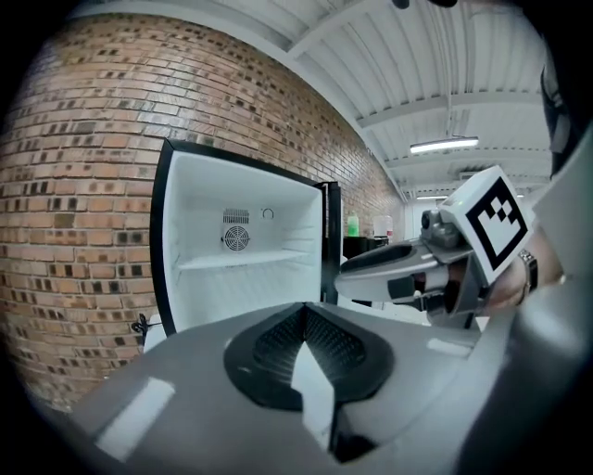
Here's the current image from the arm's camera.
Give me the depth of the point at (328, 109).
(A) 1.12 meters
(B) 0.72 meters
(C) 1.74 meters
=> A
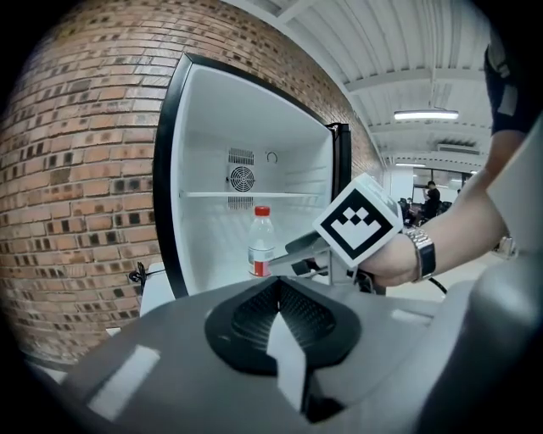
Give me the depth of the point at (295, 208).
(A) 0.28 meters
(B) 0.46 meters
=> B
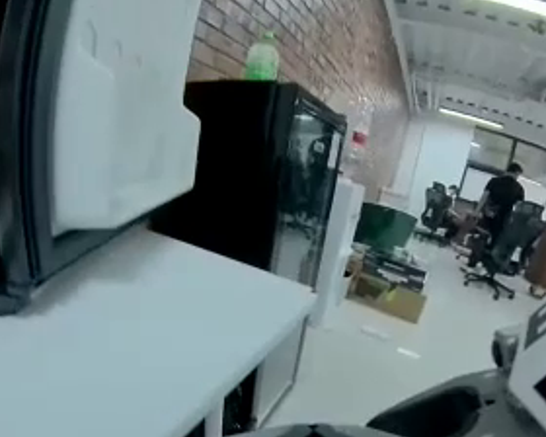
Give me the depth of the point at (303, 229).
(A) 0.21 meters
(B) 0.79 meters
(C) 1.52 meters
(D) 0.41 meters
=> B
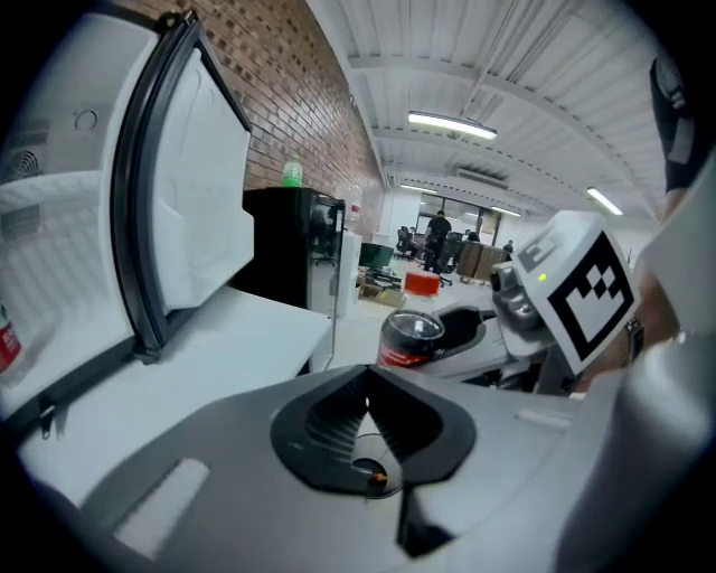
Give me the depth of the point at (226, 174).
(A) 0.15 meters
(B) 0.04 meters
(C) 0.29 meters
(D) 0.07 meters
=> C
